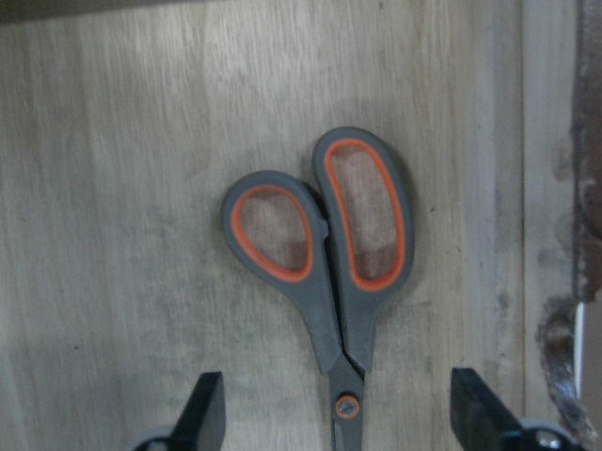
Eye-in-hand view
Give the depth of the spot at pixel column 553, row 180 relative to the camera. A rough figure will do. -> 128 mm
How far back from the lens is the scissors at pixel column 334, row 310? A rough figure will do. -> 186 mm
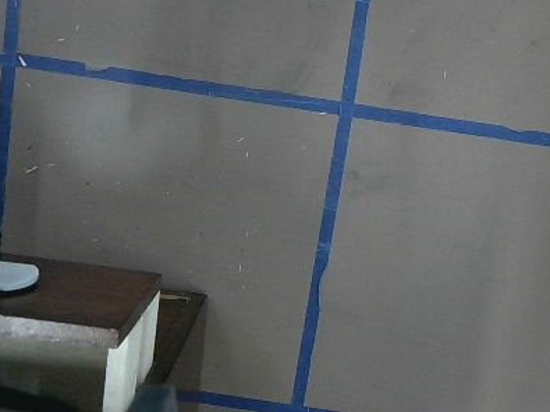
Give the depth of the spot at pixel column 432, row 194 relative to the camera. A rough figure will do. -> 469 mm
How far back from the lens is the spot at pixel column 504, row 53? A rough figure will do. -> 442 mm
